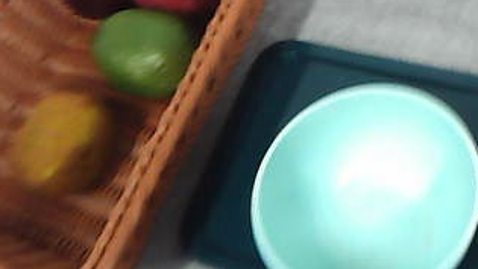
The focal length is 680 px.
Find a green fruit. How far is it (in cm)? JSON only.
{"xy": [143, 49], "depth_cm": 42.8}
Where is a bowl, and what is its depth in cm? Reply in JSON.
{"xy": [366, 201], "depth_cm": 40.3}
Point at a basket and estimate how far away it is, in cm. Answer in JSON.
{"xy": [43, 251], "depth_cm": 44.8}
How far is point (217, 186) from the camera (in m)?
0.44
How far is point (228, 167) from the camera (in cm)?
44.6
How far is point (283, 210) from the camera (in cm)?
37.6
